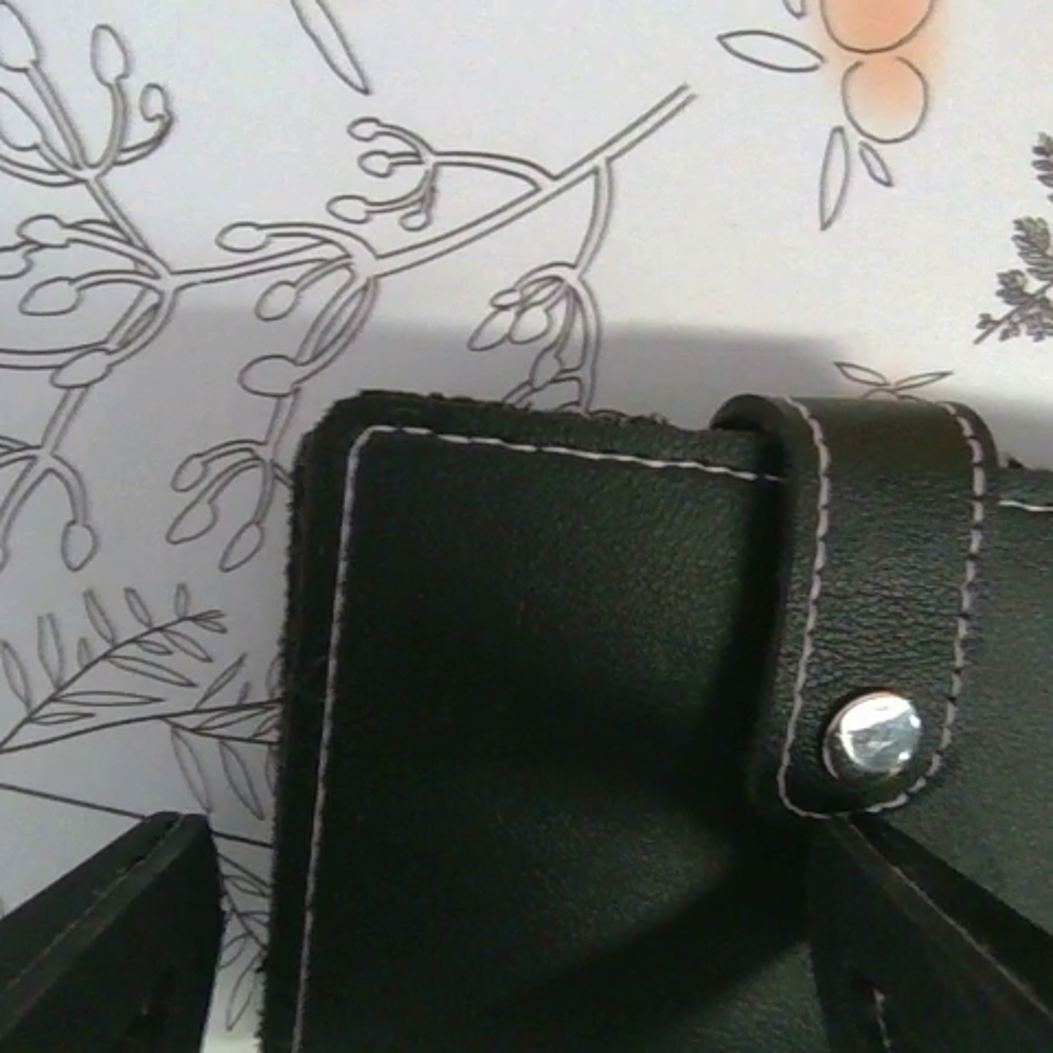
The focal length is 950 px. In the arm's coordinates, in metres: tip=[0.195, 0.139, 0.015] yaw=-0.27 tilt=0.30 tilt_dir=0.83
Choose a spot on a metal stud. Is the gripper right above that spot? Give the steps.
Metal stud: pixel (874, 736)
Going straight down, the gripper lands at: (517, 867)
Error right in the image ≈ 0.028 m
Error up in the image ≈ 0.018 m
Image right, in the arm's axes = (cos(yaw), sin(yaw)) = (cos(-0.27), sin(-0.27)) = (0.964, -0.267)
Image up, in the arm's axes = (-sin(yaw), cos(yaw)) = (0.267, 0.964)
Move = error right × image right + error up × image up = 0.028 × (0.964, -0.267) + 0.018 × (0.267, 0.964) = (0.032, 0.010) m
Goal = tip + move = (0.195, 0.139) + (0.032, 0.010) = (0.227, 0.149) m
Distance to move = √(0.032² + 0.010²) = 0.034 m
Lined up (within 0.02 m)? 0.034 ≥ 0.02, so no
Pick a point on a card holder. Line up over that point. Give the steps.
Card holder: pixel (718, 663)
Going straight down, the gripper lands at: (517, 867)
Error right in the image ≈ 0.018 m
Error up in the image ≈ 0.023 m
Image right, in the arm's axes = (cos(yaw), sin(yaw)) = (cos(-0.27), sin(-0.27)) = (0.964, -0.267)
Image up, in the arm's axes = (-sin(yaw), cos(yaw)) = (0.267, 0.964)
Move = error right × image right + error up × image up = 0.018 × (0.964, -0.267) + 0.023 × (0.267, 0.964) = (0.023, 0.017) m
Goal = tip + move = (0.195, 0.139) + (0.023, 0.017) = (0.218, 0.156) m
Distance to move = √(0.023² + 0.017²) = 0.029 m
Already lined up (within 0.02 m)? 0.029 ≥ 0.02, so no
